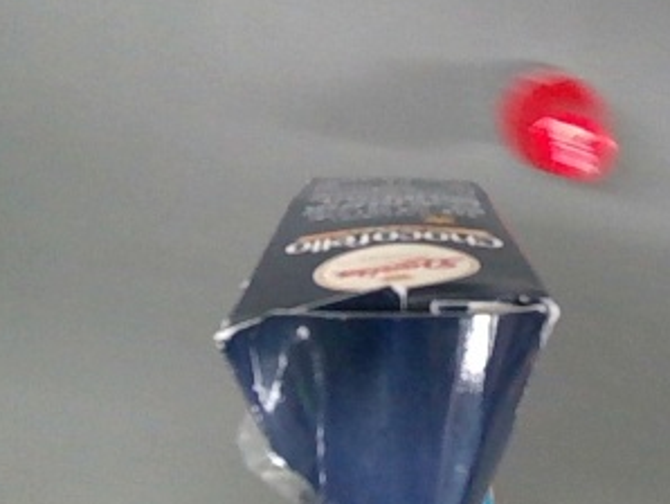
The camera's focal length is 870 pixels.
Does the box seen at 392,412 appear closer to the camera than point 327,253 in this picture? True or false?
True.
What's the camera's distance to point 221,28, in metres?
Somewhere near 0.474 m.
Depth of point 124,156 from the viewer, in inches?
The depth is 19.4 in.
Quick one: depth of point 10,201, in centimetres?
Close to 50.1 cm.
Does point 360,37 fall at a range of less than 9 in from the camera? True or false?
False.
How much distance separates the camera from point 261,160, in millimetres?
Looks like 493 mm.
